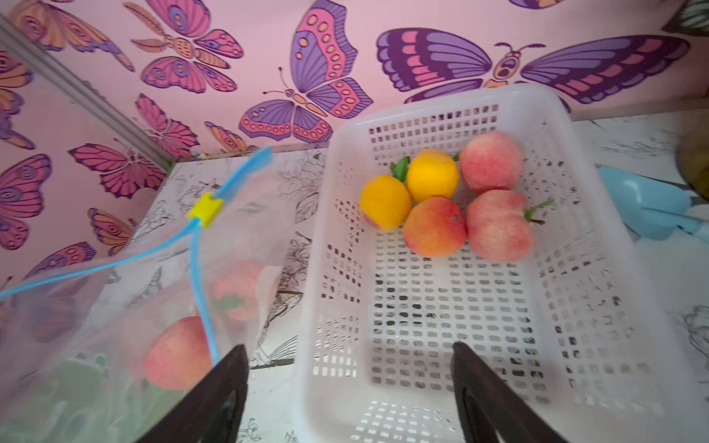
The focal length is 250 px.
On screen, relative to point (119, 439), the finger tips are higher.
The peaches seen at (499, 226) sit 232 millimetres from the gripper's fingertips.
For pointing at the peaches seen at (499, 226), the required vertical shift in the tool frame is down.
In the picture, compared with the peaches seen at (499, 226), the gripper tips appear lower.
